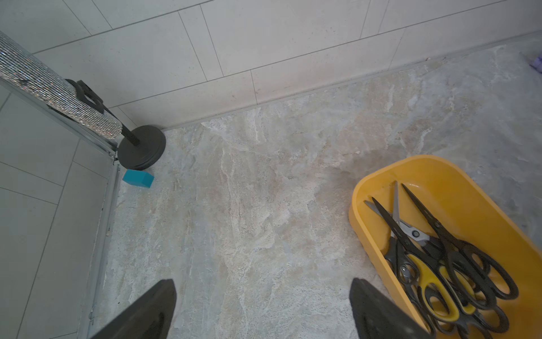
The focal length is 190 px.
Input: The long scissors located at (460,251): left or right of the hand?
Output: Right
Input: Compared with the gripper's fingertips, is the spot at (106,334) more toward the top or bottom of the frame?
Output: Bottom
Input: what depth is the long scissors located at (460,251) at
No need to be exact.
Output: About 26 cm
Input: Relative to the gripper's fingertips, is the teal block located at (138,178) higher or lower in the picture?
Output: Higher
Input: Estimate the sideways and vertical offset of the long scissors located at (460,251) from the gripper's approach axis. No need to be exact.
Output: Right: 27 cm / down: 12 cm
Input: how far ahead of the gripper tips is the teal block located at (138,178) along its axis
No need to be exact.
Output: About 28 cm
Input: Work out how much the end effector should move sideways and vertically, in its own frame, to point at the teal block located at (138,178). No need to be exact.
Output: Left: 26 cm / down: 9 cm
